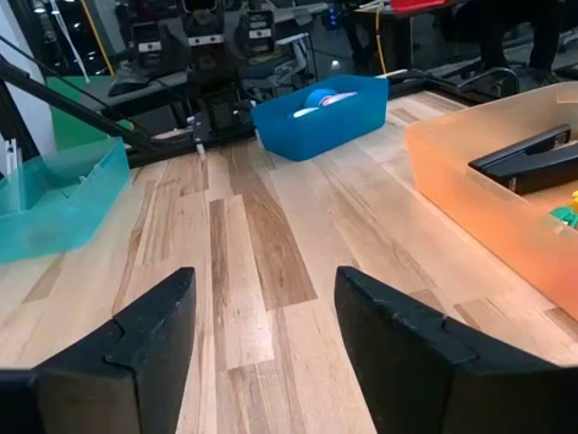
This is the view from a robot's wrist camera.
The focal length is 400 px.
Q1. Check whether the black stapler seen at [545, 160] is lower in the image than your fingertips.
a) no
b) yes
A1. a) no

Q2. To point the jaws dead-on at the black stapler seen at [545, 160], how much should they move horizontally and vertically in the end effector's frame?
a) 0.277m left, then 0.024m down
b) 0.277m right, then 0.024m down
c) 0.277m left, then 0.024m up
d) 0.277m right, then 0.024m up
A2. b) 0.277m right, then 0.024m down

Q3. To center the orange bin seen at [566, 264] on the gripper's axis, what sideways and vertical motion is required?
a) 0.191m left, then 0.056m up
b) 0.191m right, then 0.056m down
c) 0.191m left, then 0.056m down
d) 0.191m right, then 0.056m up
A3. b) 0.191m right, then 0.056m down

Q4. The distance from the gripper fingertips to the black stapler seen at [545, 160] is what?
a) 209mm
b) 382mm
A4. b) 382mm

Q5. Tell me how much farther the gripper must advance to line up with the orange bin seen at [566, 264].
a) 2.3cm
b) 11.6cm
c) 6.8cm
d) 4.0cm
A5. b) 11.6cm

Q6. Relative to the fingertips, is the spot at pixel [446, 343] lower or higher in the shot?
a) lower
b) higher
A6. a) lower

